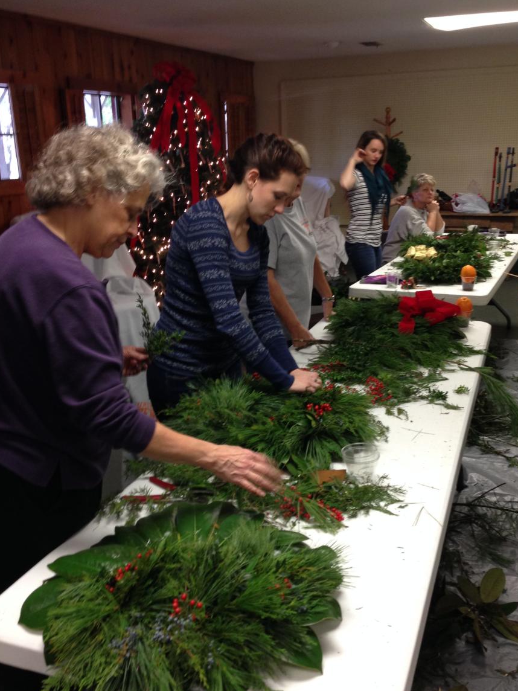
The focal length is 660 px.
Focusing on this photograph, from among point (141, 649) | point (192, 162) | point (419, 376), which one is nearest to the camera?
point (141, 649)

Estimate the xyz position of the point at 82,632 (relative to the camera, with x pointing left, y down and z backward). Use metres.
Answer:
(0.26, 0.42, -0.97)

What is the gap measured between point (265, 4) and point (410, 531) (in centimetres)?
461

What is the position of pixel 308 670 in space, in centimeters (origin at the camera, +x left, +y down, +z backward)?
(-7, 48, -96)

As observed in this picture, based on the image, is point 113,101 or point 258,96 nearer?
point 113,101

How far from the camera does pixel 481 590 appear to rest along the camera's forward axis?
226 cm

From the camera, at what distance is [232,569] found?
104 centimetres

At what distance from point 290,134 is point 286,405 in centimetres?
792

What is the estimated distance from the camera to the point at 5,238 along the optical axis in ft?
4.13

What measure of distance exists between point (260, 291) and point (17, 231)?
1.00 meters

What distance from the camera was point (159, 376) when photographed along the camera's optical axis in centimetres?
202

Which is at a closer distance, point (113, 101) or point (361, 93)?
point (113, 101)

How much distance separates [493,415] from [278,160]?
2.05m

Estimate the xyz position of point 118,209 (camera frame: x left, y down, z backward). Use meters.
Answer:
(0.27, -0.26, -1.29)

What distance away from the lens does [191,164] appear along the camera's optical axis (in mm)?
4495

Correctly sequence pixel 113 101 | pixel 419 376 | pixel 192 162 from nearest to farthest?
1. pixel 419 376
2. pixel 192 162
3. pixel 113 101

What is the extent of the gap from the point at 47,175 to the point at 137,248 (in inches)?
125

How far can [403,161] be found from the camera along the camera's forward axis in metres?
8.44

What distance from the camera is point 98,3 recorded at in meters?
4.67

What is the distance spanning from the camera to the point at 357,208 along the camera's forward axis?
16.3 ft

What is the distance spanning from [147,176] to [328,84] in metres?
8.03

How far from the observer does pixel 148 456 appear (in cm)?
127

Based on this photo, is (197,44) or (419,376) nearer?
(419,376)
